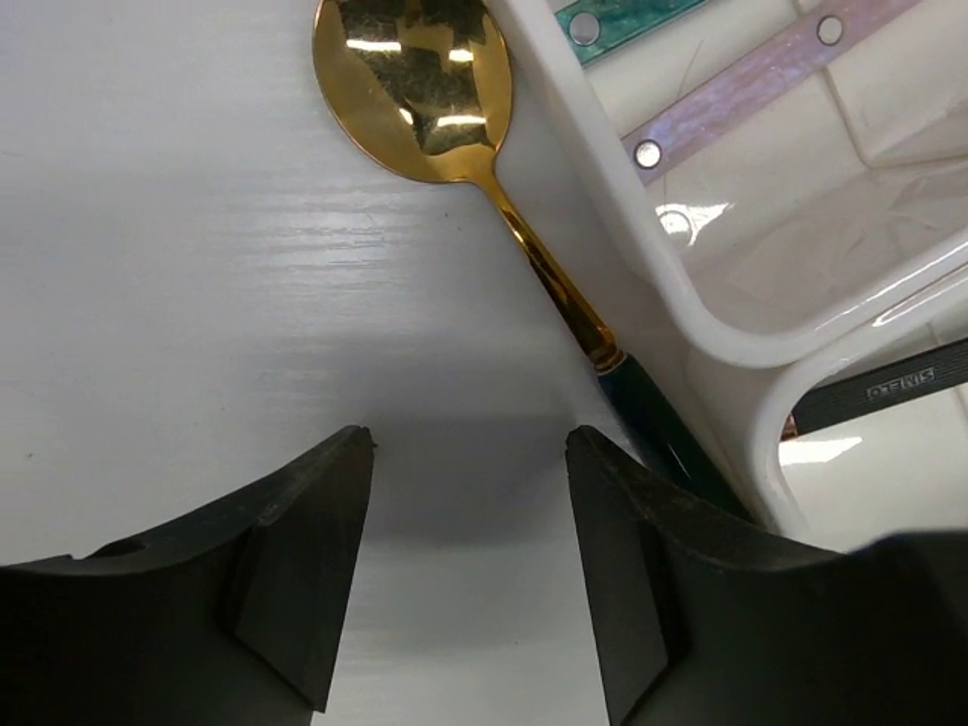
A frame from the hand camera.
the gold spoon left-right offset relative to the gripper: 1.0 centimetres to the left.
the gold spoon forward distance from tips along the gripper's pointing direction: 4.9 centimetres.
